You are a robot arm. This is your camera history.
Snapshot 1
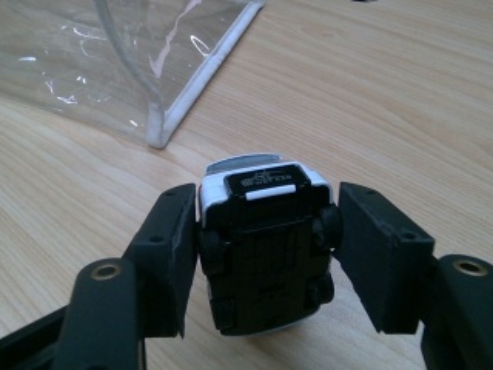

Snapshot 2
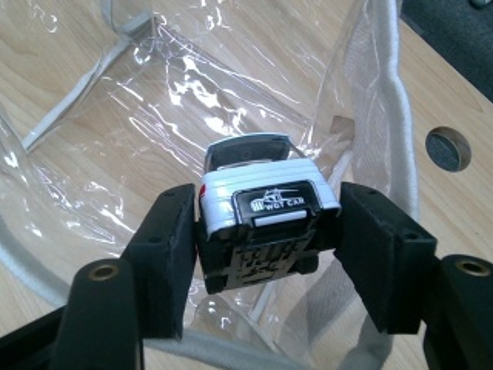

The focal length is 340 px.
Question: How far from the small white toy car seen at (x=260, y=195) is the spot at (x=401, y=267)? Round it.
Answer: Approximately 4 cm

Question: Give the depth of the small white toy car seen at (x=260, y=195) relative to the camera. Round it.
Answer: Approximately 9 cm

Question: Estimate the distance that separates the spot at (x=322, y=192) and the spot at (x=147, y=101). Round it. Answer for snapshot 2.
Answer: Approximately 26 cm

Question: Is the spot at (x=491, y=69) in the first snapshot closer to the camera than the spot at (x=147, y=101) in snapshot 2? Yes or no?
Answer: Yes

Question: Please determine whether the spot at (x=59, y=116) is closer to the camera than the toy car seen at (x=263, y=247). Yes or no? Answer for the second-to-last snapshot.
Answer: No

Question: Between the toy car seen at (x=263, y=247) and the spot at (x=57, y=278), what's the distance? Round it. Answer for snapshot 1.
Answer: Approximately 11 cm

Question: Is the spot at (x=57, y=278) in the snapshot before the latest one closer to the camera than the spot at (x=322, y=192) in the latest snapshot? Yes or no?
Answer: No

